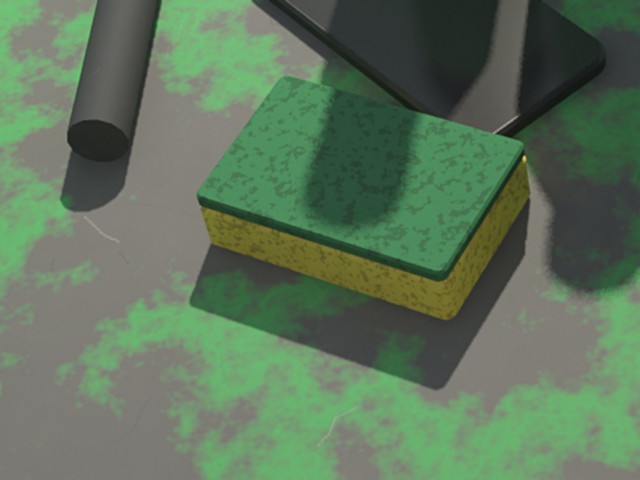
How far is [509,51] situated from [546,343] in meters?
0.14

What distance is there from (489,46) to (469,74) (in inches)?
0.65

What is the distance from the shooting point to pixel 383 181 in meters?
0.84

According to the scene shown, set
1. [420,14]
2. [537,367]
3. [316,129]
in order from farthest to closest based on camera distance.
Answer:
[420,14], [316,129], [537,367]

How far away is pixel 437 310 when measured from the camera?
82.9 centimetres

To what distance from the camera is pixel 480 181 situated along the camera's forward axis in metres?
0.84

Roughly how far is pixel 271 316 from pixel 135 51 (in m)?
0.14

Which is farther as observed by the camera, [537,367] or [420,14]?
[420,14]

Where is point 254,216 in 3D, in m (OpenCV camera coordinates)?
(-0.024, -0.009, 0.845)

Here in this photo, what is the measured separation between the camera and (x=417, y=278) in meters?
0.82

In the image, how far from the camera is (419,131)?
85.8cm

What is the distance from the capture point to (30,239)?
89.5 cm

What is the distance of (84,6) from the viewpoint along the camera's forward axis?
0.98 metres

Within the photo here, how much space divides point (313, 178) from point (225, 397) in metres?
0.09

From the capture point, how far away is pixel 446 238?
2.695 feet

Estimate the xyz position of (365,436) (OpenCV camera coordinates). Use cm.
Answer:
(1.6, 6.9, 80.6)

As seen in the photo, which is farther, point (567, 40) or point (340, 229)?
point (567, 40)
